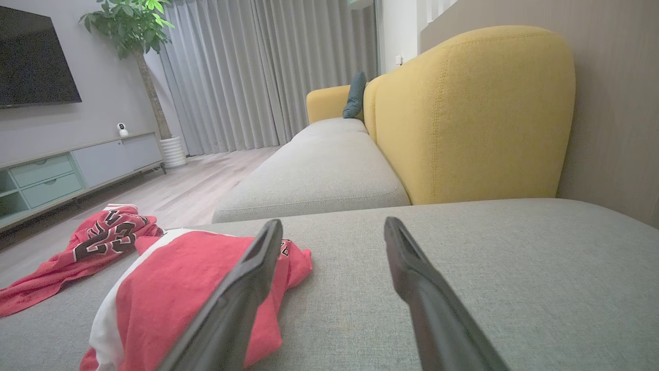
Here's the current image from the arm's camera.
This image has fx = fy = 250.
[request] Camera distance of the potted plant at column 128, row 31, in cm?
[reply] around 260.4 cm
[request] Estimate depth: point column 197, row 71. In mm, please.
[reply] around 3564 mm
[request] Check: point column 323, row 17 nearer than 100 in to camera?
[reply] no
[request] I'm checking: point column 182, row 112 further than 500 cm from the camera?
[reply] no
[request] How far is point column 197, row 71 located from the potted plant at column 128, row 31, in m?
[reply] around 1.001 m
